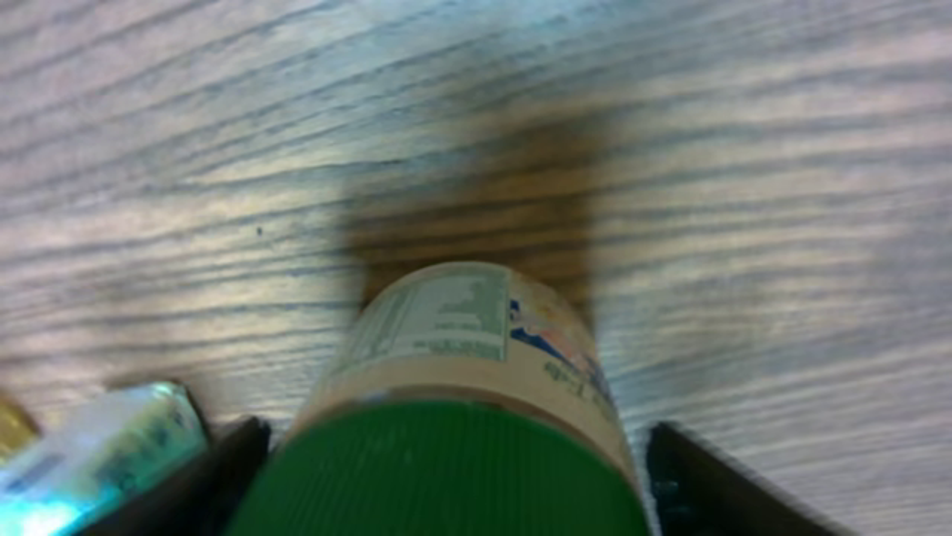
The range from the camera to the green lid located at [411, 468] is 0.059 metres.
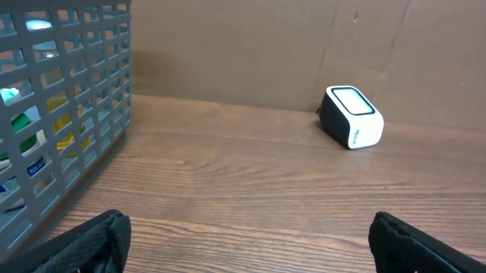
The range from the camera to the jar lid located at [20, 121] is 0.195 metres.
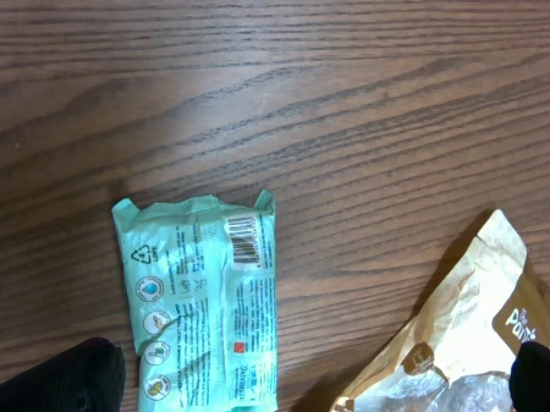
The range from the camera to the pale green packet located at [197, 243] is 0.192 metres.
